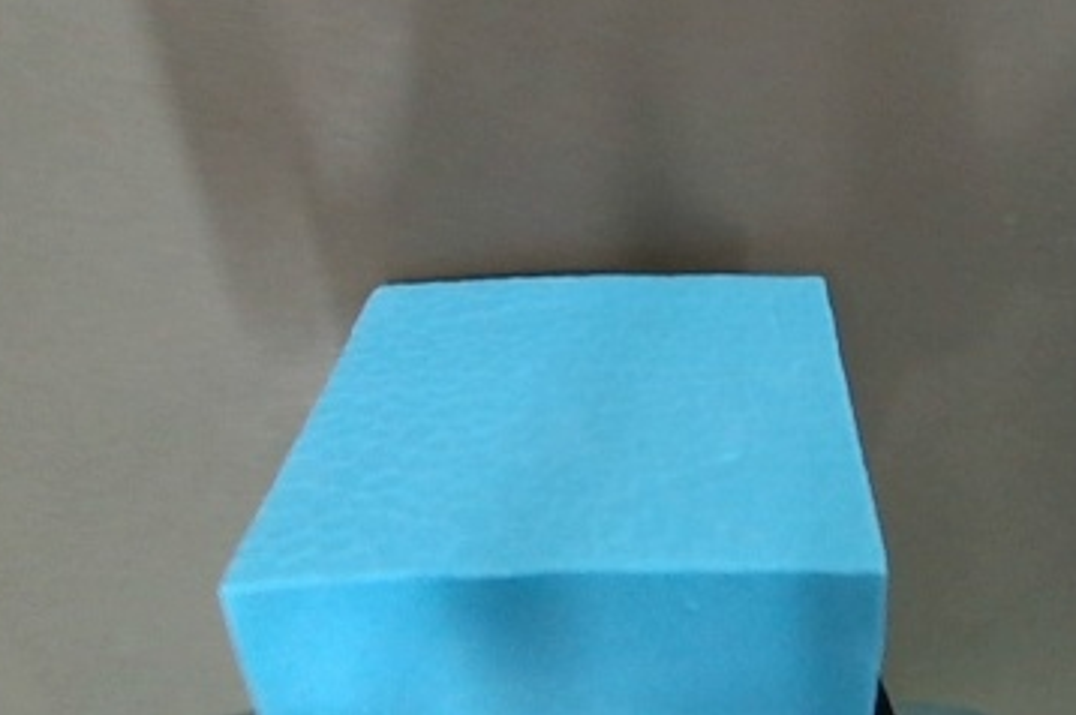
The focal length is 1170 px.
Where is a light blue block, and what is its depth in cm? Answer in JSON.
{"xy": [551, 590], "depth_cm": 9.8}
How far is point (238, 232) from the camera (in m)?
0.15
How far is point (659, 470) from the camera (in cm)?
11.0
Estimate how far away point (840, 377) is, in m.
0.12
